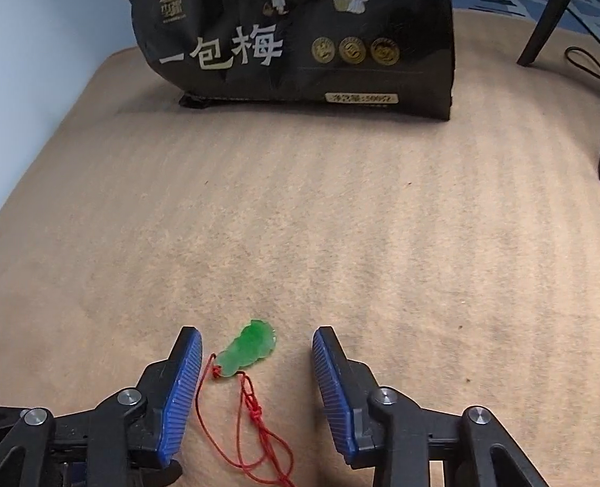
the point at (438, 226) camera depth = 14.3 cm
the point at (284, 219) depth estimate = 16.6 cm
further back: the point at (200, 307) or the point at (39, 28) = the point at (39, 28)
the point at (32, 207)/the point at (435, 255) farther from lens = the point at (32, 207)
camera-to-point at (383, 200) distance = 15.8 cm
